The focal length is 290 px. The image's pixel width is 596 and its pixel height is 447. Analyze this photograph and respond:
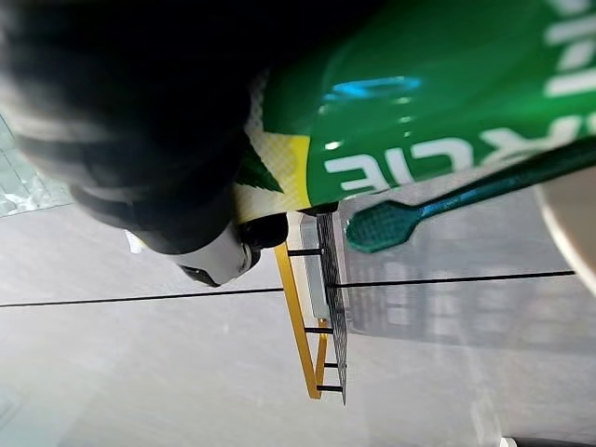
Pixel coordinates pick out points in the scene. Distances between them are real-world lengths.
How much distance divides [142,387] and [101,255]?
0.325 metres

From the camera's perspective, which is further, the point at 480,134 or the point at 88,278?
the point at 88,278

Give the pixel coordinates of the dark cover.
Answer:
[130, 121]

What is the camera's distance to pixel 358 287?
0.406 meters

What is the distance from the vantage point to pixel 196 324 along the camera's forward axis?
48.1cm

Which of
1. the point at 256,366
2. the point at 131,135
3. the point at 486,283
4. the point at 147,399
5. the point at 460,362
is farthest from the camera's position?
the point at 147,399

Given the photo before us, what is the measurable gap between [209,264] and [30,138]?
0.056 metres

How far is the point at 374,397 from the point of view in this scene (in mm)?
510

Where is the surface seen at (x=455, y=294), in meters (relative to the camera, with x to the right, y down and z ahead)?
(0.226, 0.076, 0.388)

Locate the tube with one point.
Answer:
[419, 103]

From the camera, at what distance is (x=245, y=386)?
1.791 feet

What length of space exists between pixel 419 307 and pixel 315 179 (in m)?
0.386

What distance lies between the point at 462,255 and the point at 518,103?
1.158ft

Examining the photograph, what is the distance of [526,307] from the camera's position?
0.382m

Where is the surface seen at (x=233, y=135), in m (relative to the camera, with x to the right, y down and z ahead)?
(-0.013, -0.026, 0.075)

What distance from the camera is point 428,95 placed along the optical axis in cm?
6.1

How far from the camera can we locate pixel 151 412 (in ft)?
2.119

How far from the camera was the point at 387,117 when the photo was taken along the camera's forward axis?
6.5cm

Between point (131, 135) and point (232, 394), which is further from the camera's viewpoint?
point (232, 394)
